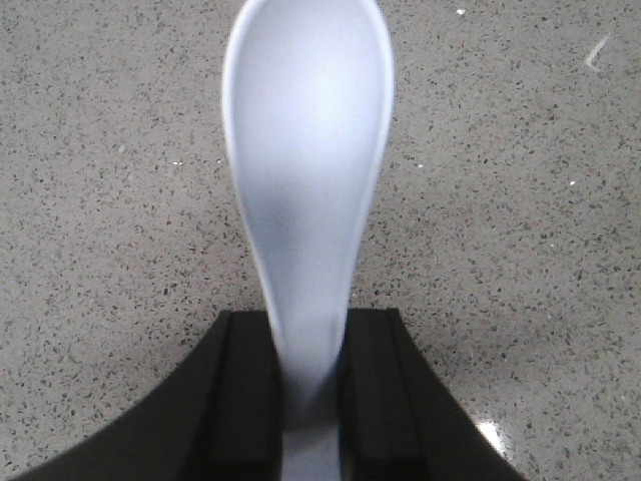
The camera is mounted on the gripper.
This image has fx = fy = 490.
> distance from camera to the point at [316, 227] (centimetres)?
Around 11.1 centimetres.
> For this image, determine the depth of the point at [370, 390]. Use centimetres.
Around 8.5 centimetres.
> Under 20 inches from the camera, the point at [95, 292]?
Yep.
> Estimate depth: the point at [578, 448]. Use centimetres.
Around 24.0 centimetres.
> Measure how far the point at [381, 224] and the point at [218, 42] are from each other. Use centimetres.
Around 15.5 centimetres.
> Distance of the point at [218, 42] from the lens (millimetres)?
Around 315 millimetres.
